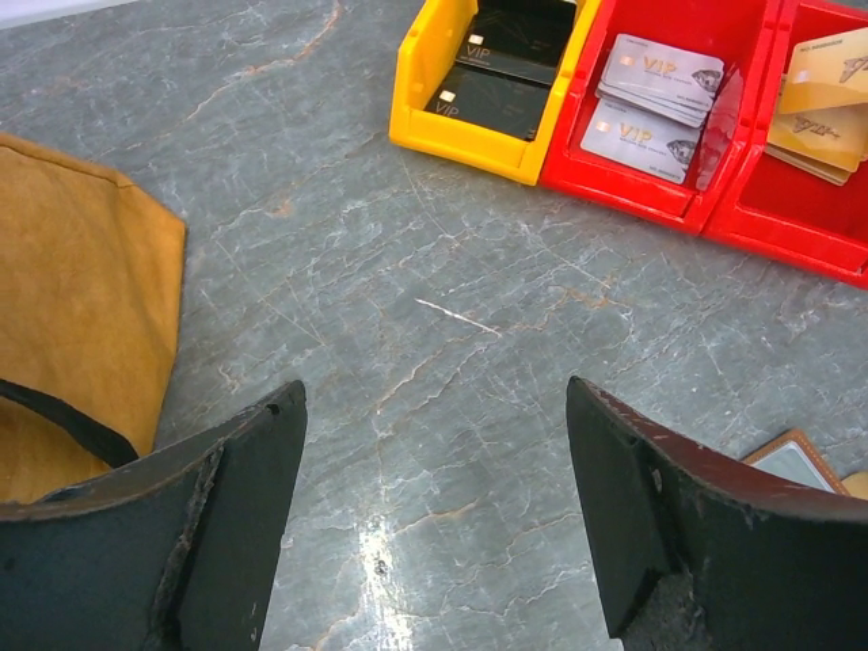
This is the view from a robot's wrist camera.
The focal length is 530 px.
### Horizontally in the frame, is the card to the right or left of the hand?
right

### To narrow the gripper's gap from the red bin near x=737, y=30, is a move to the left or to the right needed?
right

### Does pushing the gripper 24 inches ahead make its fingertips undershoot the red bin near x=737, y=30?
No

